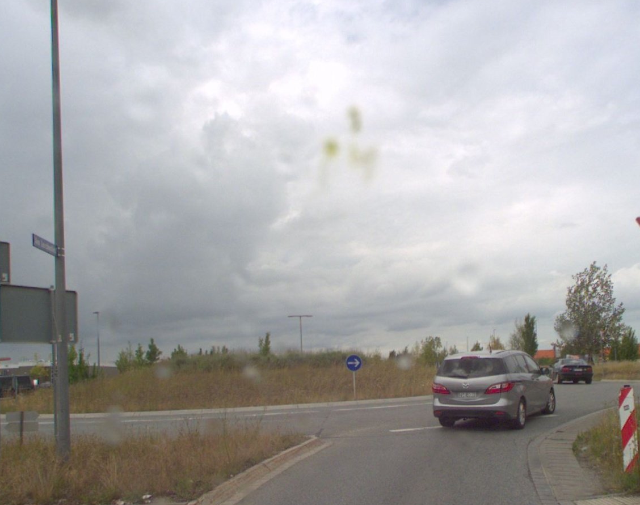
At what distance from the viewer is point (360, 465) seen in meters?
7.52

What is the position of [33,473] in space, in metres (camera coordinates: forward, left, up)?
(6.33, 3.44, -2.60)

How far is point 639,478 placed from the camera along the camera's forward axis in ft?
17.9

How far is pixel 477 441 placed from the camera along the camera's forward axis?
30.0ft

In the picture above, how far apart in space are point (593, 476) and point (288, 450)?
14.7 feet

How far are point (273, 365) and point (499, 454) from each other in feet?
56.9

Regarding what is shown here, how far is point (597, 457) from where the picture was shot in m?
7.37

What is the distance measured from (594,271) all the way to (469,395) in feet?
167

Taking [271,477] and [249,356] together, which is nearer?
[271,477]

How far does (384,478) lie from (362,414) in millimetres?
7715

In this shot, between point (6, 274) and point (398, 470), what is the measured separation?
6.62 metres

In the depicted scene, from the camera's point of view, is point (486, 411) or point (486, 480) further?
point (486, 411)

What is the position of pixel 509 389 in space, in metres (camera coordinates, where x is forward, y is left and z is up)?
(10.13, -3.62, -2.59)

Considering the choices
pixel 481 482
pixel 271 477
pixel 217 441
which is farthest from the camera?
pixel 217 441

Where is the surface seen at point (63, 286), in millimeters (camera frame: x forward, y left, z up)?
(7627, 3461, -496)

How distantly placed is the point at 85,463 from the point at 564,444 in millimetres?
7305

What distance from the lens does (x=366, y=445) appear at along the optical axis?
30.1ft

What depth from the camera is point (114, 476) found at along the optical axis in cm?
636

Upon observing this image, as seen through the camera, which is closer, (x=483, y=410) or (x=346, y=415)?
(x=483, y=410)

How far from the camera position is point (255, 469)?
713 cm

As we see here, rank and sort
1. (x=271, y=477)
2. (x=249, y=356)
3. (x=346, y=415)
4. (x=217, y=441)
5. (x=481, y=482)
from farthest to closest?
(x=249, y=356), (x=346, y=415), (x=217, y=441), (x=271, y=477), (x=481, y=482)

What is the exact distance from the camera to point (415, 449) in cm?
856

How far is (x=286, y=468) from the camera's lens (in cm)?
753
